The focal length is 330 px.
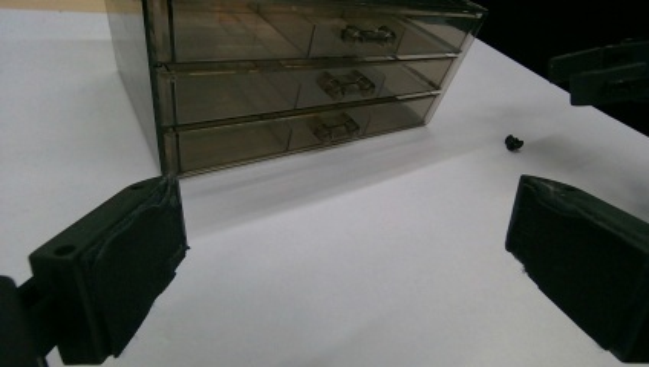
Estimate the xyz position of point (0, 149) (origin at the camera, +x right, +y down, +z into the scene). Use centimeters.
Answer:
(-17.6, -1.9, 18.0)

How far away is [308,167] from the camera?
0.231 meters

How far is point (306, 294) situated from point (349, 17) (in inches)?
5.91

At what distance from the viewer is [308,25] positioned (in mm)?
173

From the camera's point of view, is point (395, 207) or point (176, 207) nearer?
point (176, 207)

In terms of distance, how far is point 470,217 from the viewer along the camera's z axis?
23.6cm

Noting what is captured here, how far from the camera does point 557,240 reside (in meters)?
0.077

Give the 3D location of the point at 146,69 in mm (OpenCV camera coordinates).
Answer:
(-82, -52, 151)

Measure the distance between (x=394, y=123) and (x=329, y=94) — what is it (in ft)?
0.280

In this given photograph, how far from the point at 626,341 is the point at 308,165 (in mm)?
187

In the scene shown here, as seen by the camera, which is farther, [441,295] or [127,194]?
[441,295]

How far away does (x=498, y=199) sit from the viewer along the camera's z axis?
260 mm

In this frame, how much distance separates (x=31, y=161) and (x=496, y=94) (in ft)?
1.512

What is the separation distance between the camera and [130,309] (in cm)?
6.8

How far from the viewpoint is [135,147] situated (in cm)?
20.5

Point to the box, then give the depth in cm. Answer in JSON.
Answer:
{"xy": [305, 89], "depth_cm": 20.1}

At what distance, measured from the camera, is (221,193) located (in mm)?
195

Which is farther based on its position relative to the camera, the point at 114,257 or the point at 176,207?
the point at 176,207
